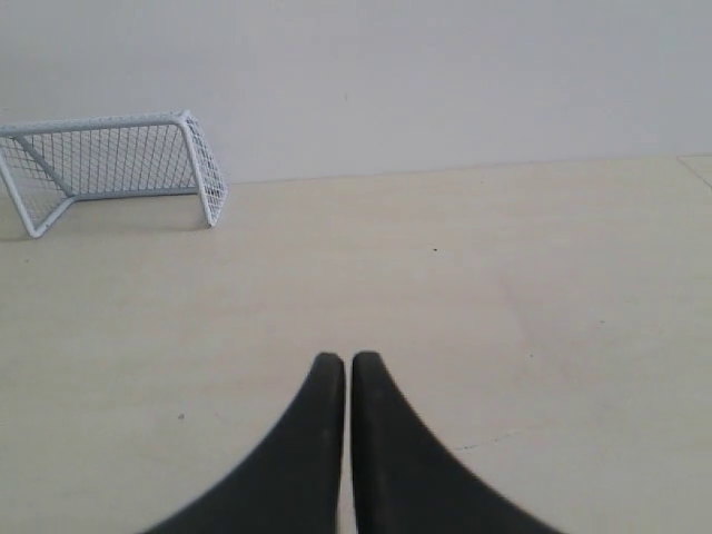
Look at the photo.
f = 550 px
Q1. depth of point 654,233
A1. 20.7 in

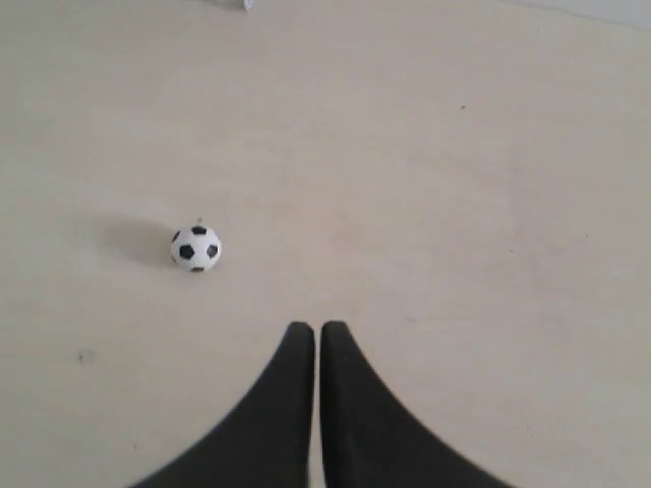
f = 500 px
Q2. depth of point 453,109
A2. 18.6 in

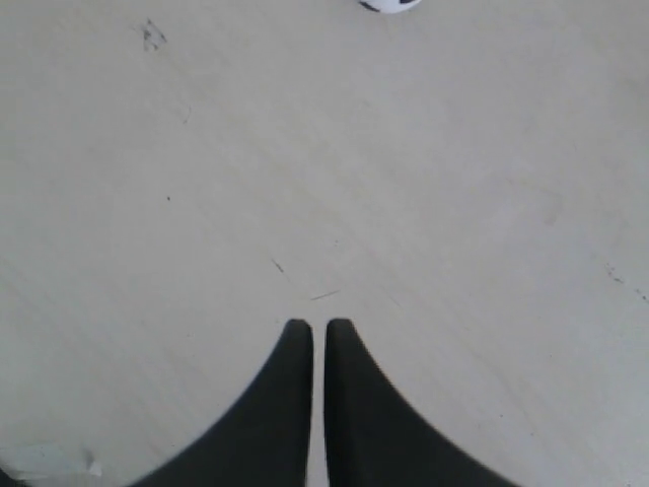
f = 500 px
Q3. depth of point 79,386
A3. 10.1 in

